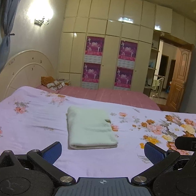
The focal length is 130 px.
Looking at the picture, what's the actual width of the neat rectangle at (91,129), in feet?

0.6

depth of the pink bedcover at (106,95)
I need it in feet.

6.5

